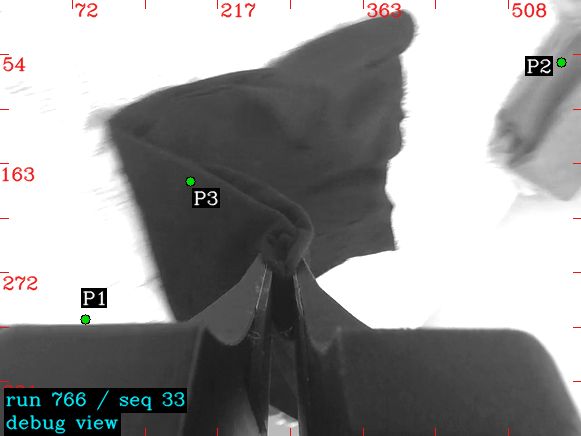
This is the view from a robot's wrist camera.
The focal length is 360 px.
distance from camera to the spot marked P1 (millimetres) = 286
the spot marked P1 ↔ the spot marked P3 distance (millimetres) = 149
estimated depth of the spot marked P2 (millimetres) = 464
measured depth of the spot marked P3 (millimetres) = 246
